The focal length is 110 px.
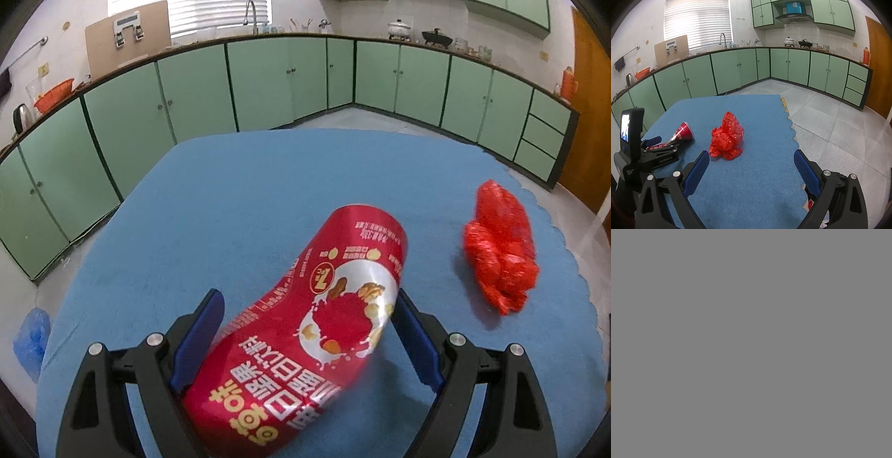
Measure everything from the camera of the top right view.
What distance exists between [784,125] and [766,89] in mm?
1710

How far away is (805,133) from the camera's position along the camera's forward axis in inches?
36.94

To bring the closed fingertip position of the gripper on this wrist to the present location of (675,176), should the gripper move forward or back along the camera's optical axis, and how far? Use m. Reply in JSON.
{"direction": "back", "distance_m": 0.071}

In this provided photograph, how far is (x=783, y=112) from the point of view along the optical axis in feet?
1.028

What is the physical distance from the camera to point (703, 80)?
4.620 ft

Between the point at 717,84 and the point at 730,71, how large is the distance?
31.0 centimetres

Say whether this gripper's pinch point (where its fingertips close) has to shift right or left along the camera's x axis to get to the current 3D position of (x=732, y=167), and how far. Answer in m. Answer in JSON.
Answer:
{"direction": "left", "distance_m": 0.037}

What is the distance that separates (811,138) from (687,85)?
5.385ft

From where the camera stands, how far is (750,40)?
2128mm

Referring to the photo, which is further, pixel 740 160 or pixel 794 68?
pixel 794 68

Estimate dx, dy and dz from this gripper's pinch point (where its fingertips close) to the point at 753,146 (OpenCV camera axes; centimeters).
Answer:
(0.3, 2.1, 10.0)

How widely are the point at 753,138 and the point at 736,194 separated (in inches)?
5.19

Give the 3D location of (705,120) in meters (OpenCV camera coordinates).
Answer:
(-0.151, 0.002, 0.326)

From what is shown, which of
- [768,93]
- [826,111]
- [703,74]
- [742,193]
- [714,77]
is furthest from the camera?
[768,93]

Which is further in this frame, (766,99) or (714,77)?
(714,77)

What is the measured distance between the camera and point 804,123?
1.056m

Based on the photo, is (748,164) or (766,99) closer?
(748,164)

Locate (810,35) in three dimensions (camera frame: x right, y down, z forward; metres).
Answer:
(1.283, -1.839, 1.553)

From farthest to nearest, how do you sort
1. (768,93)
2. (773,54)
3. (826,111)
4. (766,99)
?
(773,54) > (768,93) > (826,111) > (766,99)

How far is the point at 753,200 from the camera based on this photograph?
0.448 feet

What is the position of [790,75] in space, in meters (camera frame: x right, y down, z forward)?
(0.800, -0.914, 2.007)

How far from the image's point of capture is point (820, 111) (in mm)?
1207

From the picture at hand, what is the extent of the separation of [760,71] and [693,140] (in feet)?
7.162

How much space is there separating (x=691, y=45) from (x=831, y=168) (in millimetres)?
2555

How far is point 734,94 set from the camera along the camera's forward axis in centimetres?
181.3

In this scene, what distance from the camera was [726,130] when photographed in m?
0.224

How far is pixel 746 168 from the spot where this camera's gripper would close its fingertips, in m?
0.080
